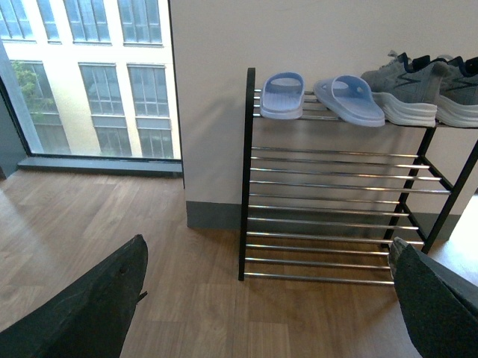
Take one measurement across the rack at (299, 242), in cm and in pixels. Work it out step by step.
Real size ≈ 49.7 cm
Edges: (243, 174), (465, 183)
Size in the image = √((465 - 243)² + (183 - 174)²) = 222 px
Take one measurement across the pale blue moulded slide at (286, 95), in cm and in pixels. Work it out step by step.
Real size ≈ 8.7 cm
Edges: (261, 95), (303, 95)
Size in the image = 303 - 261 = 42 px
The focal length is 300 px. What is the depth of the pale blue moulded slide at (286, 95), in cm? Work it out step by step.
Depth = focal length · real size / size in the image = 300 · 8.7 / 42 = 62.1 cm
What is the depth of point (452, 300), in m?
0.071
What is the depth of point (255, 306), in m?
0.767
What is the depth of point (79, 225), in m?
1.036
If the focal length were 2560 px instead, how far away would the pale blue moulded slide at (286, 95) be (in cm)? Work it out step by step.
Depth = focal length · real size / size in the image = 2560 · 8.7 / 42 = 530.3 cm
